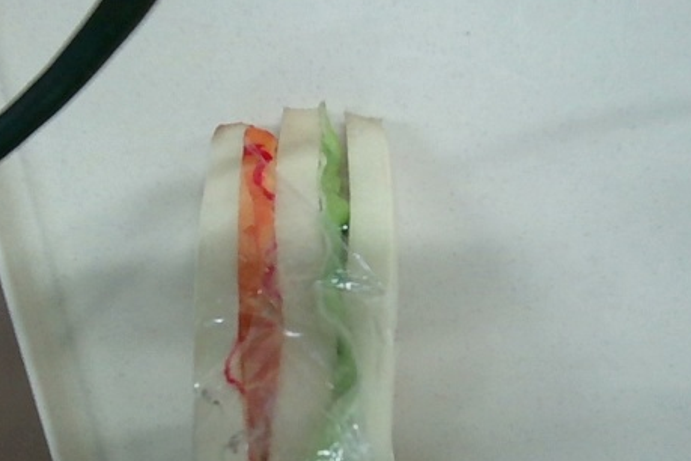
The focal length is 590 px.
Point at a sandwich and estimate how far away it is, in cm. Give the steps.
Location: (298, 363)
Edges: (194, 368), (393, 369)
Size in the image = sqrt((393 - 194)**2 + (369 - 368)**2) = 199 px
Actual size ~ 4.4 cm
Distance from the camera = focal length * actual size / size in the image = 590 * 4.4 / 199 = 13.0 cm
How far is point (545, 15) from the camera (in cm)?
17.0
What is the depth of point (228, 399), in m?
0.12
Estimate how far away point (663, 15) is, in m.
0.17
